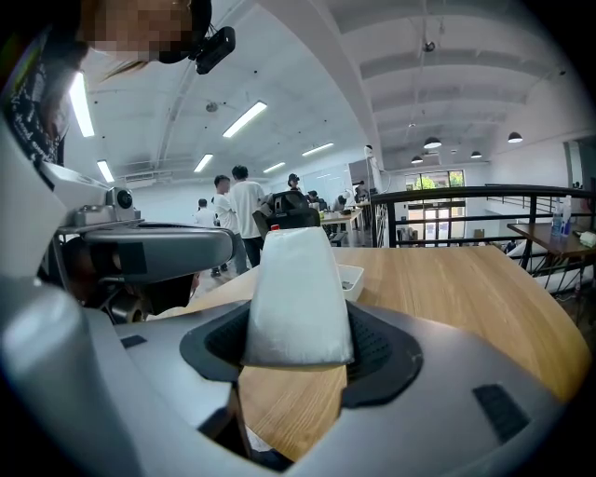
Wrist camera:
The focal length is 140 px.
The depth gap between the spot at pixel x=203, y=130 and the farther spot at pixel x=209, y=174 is 6.3 feet.
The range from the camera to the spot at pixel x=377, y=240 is 3.9 feet.
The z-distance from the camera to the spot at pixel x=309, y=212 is 3.2 feet.
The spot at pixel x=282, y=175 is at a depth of 19.8 feet.
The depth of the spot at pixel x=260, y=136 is 13.4 feet.
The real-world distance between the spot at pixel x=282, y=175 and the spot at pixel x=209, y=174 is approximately 10.1 feet.
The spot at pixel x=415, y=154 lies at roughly 14.0 feet from the camera.
